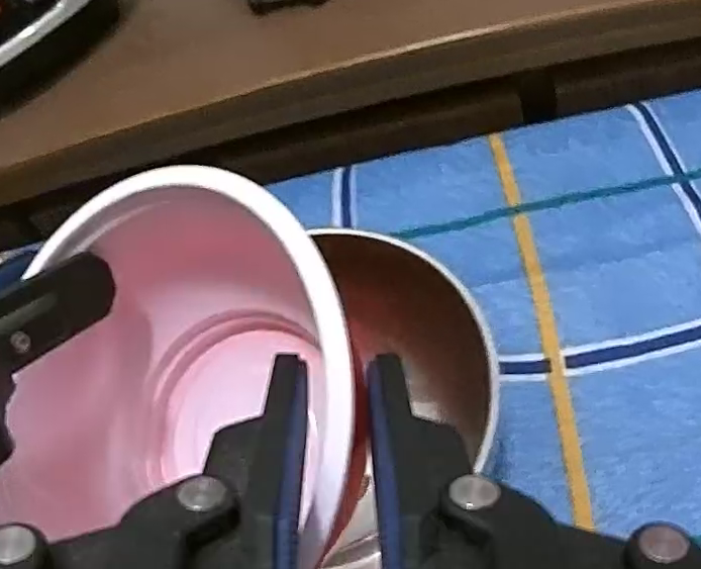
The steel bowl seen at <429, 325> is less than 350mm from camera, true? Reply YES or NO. YES
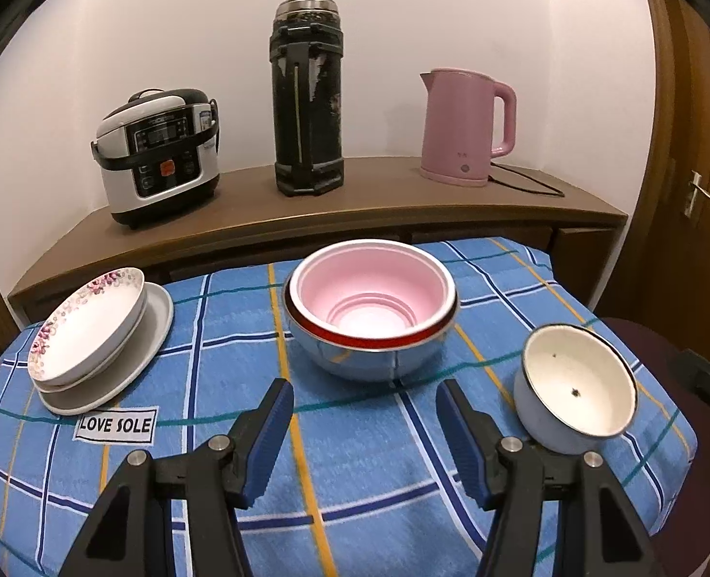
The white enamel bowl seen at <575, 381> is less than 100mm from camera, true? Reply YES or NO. NO
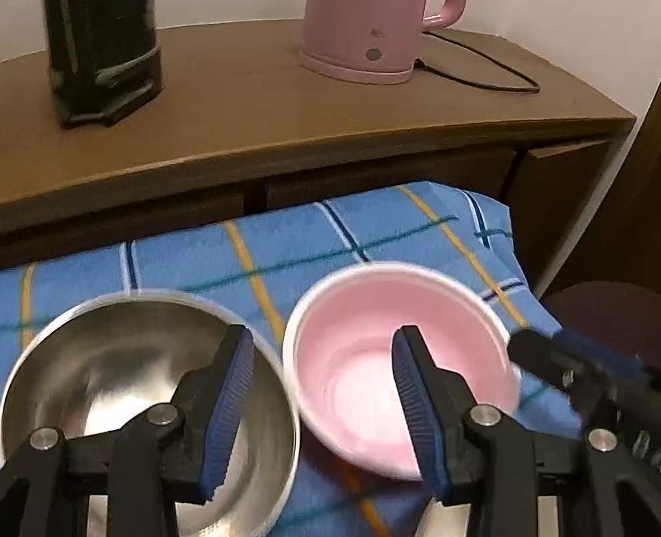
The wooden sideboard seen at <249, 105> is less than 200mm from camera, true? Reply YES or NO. NO
